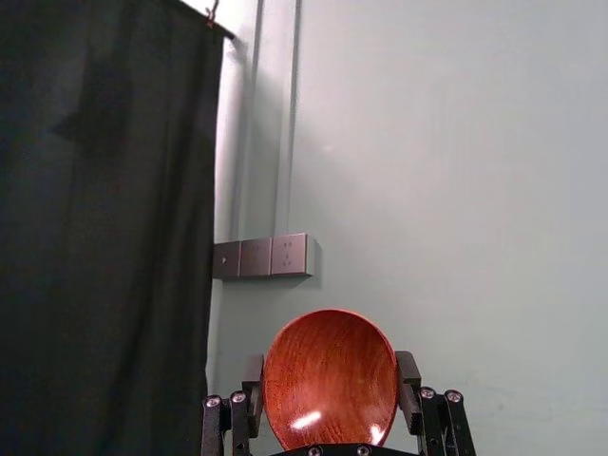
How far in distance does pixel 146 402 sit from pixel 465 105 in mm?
899

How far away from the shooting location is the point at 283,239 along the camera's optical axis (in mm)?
824

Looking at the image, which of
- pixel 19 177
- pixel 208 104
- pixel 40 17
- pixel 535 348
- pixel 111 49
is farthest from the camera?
pixel 208 104

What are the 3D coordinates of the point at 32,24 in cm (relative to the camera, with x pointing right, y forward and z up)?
(-55.7, 76.5, 42.2)

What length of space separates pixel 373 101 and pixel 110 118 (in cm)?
59.9

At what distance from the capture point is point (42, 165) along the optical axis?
2.426 feet

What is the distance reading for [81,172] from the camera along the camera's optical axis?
30.92 inches

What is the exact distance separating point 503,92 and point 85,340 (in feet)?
3.100

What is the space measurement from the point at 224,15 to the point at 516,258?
1.088 meters

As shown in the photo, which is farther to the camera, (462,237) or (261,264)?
(261,264)

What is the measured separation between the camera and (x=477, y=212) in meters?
0.676

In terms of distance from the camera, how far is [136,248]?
836 millimetres

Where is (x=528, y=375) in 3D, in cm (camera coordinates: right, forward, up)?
(35.4, 58.1, -23.0)

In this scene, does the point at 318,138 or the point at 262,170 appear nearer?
the point at 318,138

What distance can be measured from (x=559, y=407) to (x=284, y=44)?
100.3 cm

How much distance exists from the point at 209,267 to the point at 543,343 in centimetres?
69.9

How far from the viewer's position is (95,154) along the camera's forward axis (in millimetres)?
813

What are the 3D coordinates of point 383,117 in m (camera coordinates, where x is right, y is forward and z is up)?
(0.176, 0.819, 0.245)

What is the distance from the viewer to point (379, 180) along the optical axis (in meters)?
0.789

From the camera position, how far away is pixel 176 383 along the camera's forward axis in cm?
82.9

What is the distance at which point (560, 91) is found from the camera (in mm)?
648

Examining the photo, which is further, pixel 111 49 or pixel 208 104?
pixel 208 104

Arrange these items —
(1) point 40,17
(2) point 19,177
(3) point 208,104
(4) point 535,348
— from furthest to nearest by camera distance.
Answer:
(3) point 208,104, (1) point 40,17, (2) point 19,177, (4) point 535,348
